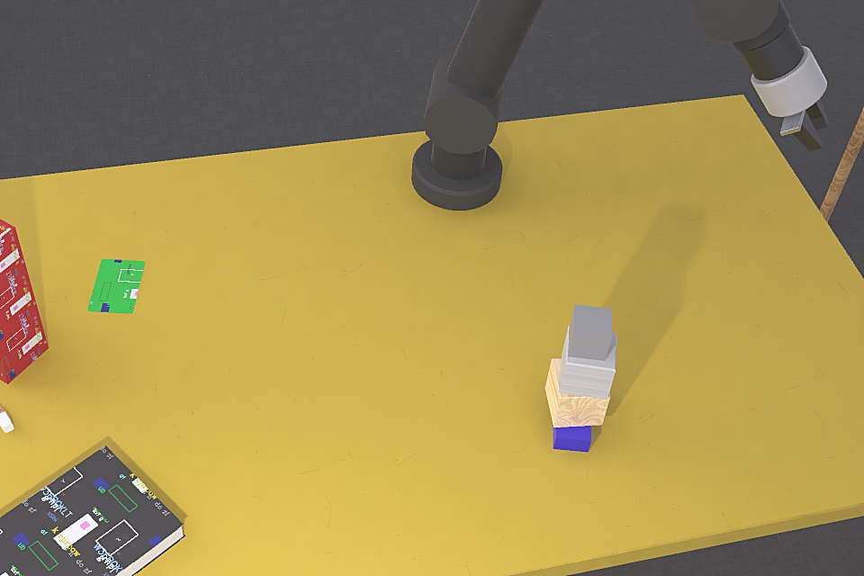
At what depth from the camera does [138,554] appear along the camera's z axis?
3.877 feet

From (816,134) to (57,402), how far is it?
951 millimetres

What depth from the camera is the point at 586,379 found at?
1.260 meters

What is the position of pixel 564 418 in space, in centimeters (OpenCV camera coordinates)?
(14.6, 14.3, 130.8)

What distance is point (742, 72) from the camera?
318.4cm

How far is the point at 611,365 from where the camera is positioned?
4.088ft

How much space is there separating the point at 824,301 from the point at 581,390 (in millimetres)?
421

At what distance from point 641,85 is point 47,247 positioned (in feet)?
6.532

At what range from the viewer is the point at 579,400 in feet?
4.222

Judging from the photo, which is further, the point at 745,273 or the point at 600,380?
the point at 745,273

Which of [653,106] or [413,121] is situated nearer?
[653,106]

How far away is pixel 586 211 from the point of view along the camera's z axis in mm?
1589

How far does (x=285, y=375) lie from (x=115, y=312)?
22.6 centimetres

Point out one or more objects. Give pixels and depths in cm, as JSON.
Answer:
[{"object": "block", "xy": [589, 332], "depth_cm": 122.3}, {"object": "cube", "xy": [588, 373], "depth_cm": 125.2}]

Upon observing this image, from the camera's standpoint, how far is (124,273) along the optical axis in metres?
1.461

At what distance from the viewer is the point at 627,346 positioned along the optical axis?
143.5cm

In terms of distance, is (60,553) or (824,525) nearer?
(60,553)

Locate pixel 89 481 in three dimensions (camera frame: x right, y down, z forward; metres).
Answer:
(-0.356, 0.202, 1.234)
